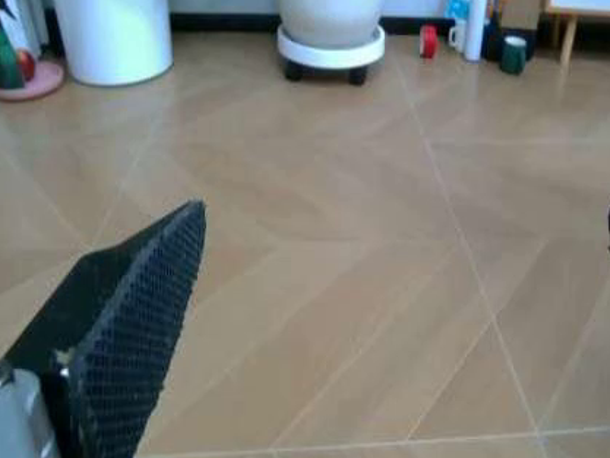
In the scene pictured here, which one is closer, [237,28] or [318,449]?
[318,449]

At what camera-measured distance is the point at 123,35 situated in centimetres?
160.2

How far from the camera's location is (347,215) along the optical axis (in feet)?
3.644

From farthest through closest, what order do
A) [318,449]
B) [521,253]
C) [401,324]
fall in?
[521,253] → [401,324] → [318,449]

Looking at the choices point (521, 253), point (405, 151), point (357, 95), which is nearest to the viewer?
point (521, 253)

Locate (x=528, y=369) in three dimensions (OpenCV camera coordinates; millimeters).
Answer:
(388, 183, 788)

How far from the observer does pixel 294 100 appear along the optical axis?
61.63 inches

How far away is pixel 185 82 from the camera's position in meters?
1.674

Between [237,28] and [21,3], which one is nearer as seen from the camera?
[21,3]

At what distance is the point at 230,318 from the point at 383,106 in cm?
87.1

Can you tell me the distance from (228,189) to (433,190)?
51.0 cm

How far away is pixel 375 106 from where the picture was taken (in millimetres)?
1539

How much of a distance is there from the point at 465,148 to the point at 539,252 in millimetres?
397

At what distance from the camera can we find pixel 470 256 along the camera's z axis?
3.270ft

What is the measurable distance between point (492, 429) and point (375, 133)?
32.54 inches

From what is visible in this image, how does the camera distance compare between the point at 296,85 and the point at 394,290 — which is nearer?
the point at 394,290

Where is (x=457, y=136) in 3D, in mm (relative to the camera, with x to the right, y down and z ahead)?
(458, -207, 1377)

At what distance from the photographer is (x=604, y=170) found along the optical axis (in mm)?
1240

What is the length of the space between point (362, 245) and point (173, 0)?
143.4cm

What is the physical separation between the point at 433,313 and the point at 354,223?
0.900ft

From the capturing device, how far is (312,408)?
0.751m

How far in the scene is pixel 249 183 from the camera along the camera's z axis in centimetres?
121.6

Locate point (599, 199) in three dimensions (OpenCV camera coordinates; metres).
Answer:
(0.757, -0.056, 1.139)
